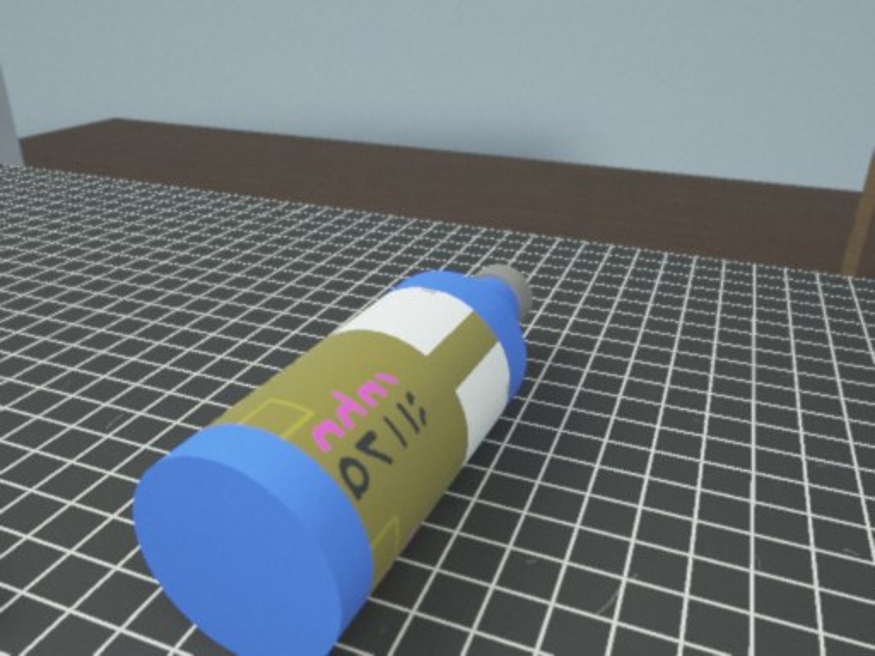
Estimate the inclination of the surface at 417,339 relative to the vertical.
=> 69 degrees.
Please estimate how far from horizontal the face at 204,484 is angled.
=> 90 degrees.
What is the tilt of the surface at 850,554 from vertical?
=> 90 degrees.
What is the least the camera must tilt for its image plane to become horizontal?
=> 64 degrees.
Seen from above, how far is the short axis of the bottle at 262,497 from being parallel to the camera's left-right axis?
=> 24 degrees.
